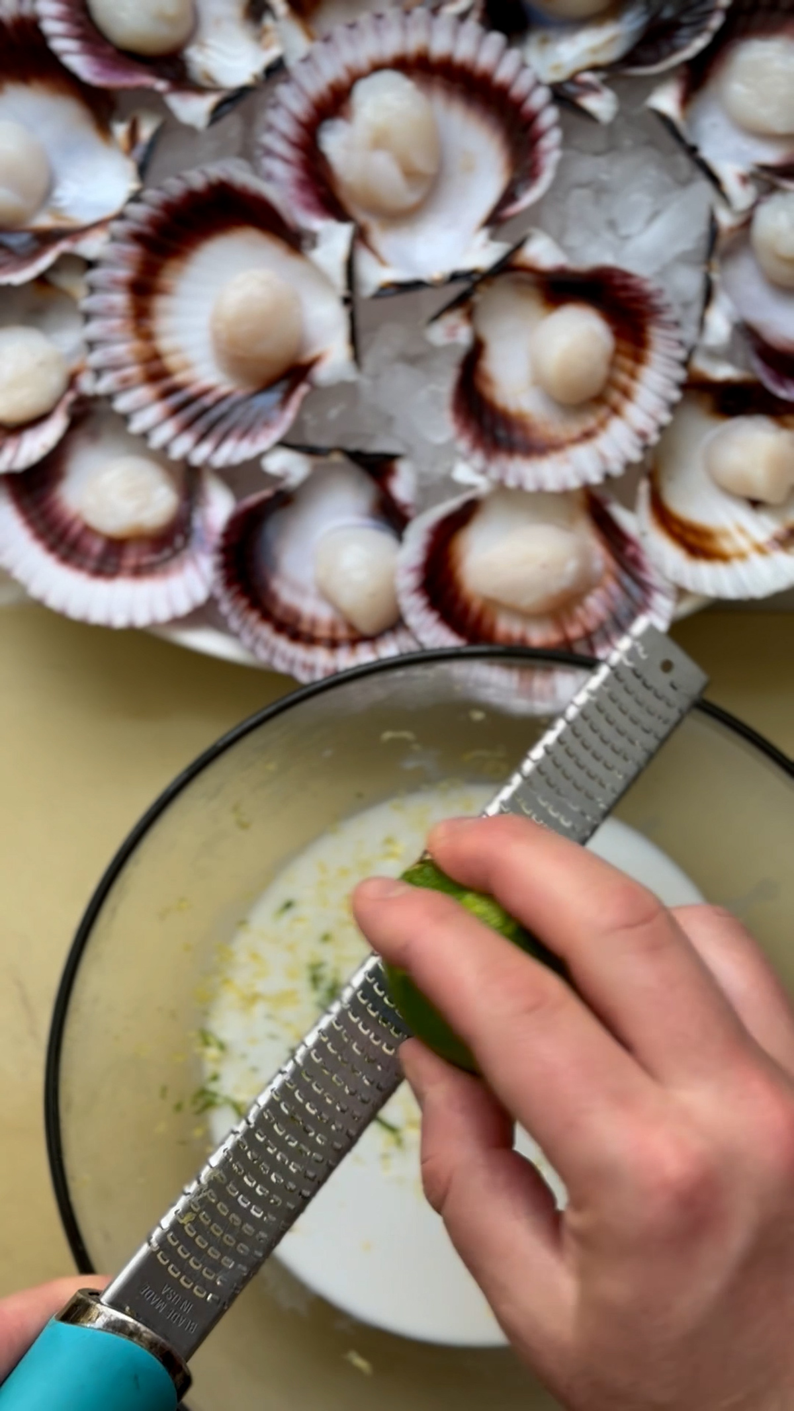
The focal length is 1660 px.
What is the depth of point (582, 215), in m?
0.481
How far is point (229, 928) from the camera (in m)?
0.472
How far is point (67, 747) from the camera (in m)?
0.515
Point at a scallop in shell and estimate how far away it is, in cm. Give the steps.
Location: (216, 316)
Edges: (196, 463), (236, 167)
Size in pixels = sqrt((236 - 196)**2 + (463 - 167)**2) = 299 px
True size ~ 8.5 cm
Distance = focal length * true size / size in pixels = 1660 * 8.5 / 299 = 47.2 cm
